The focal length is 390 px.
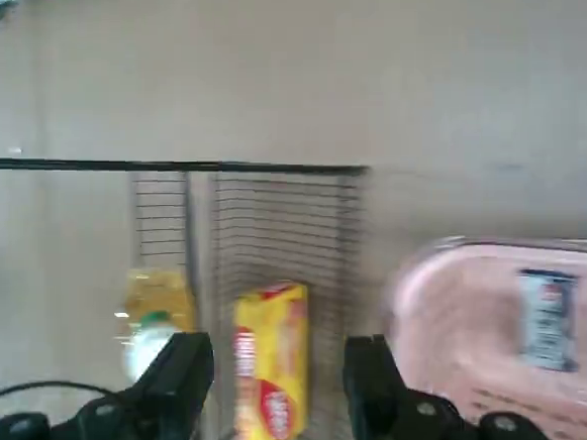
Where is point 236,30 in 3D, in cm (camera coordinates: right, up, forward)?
(-7.4, 24.7, 51.3)

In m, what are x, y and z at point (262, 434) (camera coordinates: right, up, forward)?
(-0.036, -0.249, 0.449)

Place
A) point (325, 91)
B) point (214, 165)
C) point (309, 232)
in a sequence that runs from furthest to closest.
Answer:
point (309, 232) > point (325, 91) > point (214, 165)

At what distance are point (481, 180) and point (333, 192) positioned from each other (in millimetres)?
163

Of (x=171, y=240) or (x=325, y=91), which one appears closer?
(x=325, y=91)

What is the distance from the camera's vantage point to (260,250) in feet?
1.75

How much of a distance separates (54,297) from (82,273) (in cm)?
13.0

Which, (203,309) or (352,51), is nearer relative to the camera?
(352,51)

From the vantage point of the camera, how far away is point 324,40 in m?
0.45

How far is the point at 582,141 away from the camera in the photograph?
335 millimetres

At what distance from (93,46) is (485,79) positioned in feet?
2.04

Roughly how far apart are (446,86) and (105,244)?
2.020ft

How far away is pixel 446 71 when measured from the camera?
0.39 meters

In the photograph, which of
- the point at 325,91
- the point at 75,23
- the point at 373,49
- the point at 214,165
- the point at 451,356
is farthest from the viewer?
the point at 75,23

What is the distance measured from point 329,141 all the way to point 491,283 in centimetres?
23.3

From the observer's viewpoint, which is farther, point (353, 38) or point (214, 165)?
point (353, 38)

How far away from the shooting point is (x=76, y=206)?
748 millimetres

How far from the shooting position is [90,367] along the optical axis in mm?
785

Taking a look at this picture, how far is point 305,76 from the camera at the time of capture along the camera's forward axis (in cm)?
46.9

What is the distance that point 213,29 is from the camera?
20.98 inches

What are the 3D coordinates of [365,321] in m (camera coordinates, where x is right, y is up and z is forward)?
(0.085, -0.121, 0.461)

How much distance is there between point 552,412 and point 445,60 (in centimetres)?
35.0

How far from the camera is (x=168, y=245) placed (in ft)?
2.05
